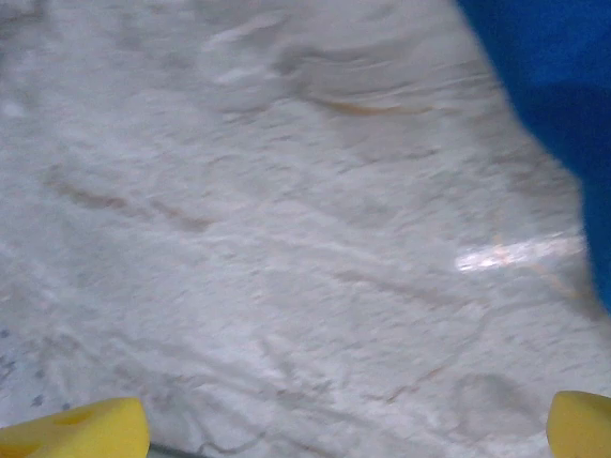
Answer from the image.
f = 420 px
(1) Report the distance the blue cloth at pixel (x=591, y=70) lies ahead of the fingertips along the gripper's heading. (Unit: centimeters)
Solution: The blue cloth at pixel (x=591, y=70) is 1.6 cm ahead.
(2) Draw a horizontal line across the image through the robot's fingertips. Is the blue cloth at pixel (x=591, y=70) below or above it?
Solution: The blue cloth at pixel (x=591, y=70) appears above the robot's fingertips in the image.
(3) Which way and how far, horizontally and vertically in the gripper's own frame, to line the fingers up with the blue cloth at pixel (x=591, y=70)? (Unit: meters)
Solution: In the gripper's own frame, pointing the fingers straight at the blue cloth at pixel (x=591, y=70) calls for a shift of 0.046 m right and 0.071 m up.
